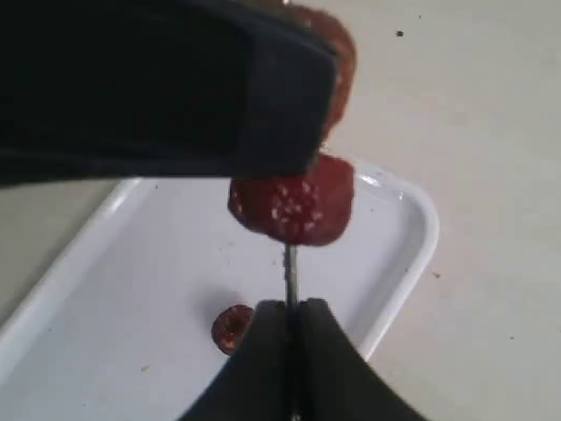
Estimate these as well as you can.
Prompt: Give me the depth of point (91, 208). Answer in millimetres.
Response: about 352 mm

Prompt: How far off is point (444, 92) from point (410, 23) in millimetres?
Response: about 59 mm

Prompt: I'd like to know the distance between point (117, 323) and point (91, 208). Answer in millimetres.
Response: about 88 mm

Prompt: What depth does the camera see point (9, 368) at in millimetres?
Response: about 315 mm

